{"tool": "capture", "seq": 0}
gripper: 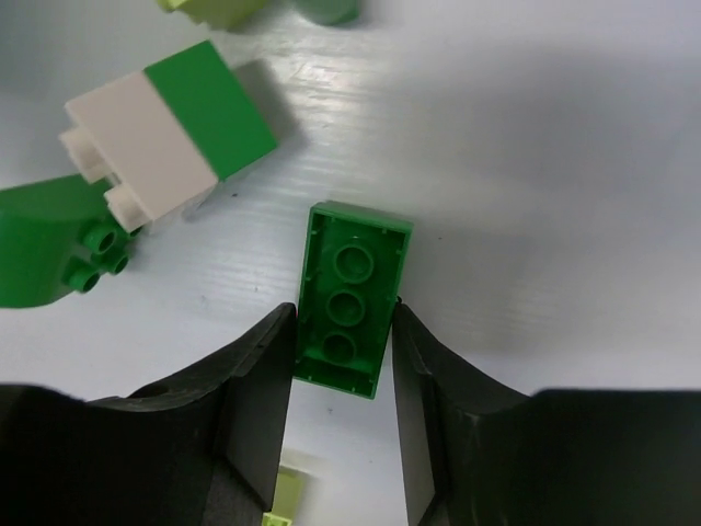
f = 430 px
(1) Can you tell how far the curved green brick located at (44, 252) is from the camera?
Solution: 4.7 inches
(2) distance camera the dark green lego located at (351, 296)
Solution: 5.5 inches
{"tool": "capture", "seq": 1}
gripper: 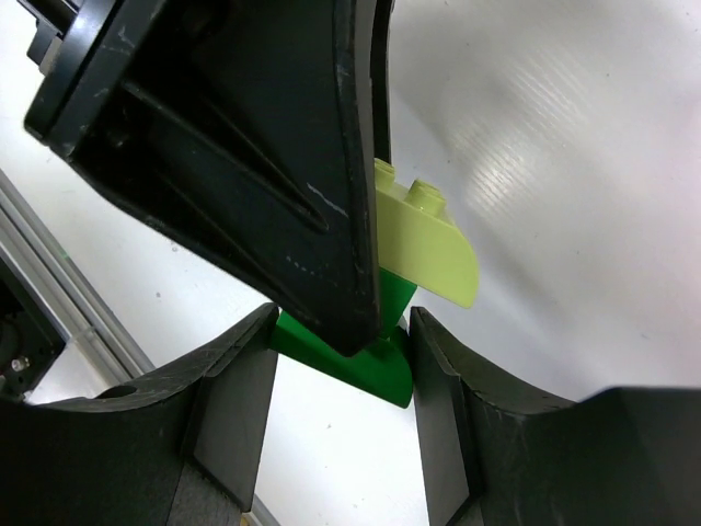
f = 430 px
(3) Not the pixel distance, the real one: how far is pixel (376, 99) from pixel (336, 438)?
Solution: 8.8 inches
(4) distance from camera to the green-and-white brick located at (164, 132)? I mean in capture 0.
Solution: 4.0 inches
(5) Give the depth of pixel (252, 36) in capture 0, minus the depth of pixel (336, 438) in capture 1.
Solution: -6.0 inches
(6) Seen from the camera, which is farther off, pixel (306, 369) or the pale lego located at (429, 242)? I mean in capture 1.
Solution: Pixel (306, 369)
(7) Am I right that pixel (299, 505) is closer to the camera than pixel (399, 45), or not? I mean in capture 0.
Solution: No
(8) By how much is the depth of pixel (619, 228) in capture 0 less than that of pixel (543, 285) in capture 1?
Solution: 3.7 inches
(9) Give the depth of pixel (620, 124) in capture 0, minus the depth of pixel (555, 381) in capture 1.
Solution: -4.2 inches
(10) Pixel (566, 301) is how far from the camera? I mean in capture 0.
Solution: 5.8 inches
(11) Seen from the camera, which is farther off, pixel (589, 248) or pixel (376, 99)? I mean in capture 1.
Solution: Pixel (589, 248)
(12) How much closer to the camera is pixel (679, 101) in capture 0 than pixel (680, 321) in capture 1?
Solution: 3.5 inches
